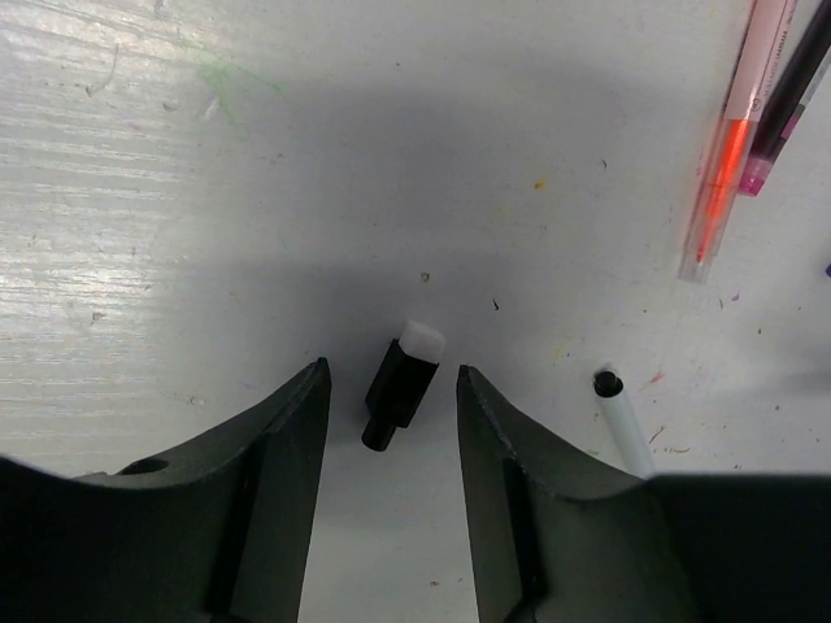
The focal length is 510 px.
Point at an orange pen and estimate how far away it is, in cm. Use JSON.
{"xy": [760, 77], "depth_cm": 15.3}
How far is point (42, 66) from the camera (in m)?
0.108
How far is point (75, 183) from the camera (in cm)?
11.8
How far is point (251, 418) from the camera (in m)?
0.099
